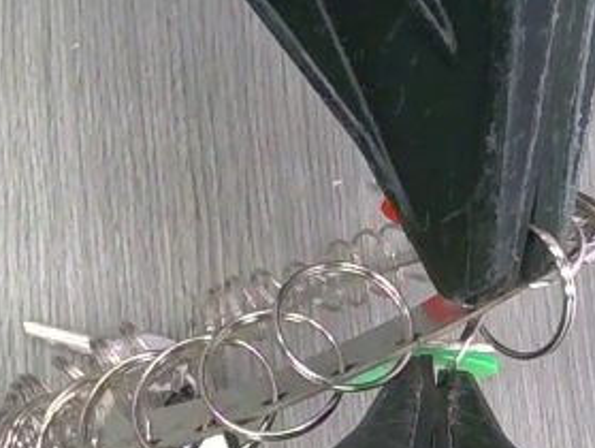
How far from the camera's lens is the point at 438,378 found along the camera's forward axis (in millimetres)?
131

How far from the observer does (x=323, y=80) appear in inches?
5.11

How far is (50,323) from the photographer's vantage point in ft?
0.934

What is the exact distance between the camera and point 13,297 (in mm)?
283

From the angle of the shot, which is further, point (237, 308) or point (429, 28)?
point (237, 308)

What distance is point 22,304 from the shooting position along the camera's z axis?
283 mm

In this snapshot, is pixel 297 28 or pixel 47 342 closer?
pixel 297 28

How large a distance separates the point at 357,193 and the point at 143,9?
100 mm

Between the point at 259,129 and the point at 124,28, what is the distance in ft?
0.185

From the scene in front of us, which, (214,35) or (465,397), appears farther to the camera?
(214,35)

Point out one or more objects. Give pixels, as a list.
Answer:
- keyring (295, 374)
- red tag (389, 210)
- green-tagged key (472, 361)

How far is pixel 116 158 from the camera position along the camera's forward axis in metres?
0.301

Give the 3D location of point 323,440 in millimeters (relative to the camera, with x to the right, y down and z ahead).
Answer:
(9, 79, 305)

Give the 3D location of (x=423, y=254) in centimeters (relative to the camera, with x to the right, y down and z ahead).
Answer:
(1.9, 0.5, 12.8)

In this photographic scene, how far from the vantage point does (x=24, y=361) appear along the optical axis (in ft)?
0.920

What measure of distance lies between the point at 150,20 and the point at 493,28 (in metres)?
0.227

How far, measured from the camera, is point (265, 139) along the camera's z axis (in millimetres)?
319
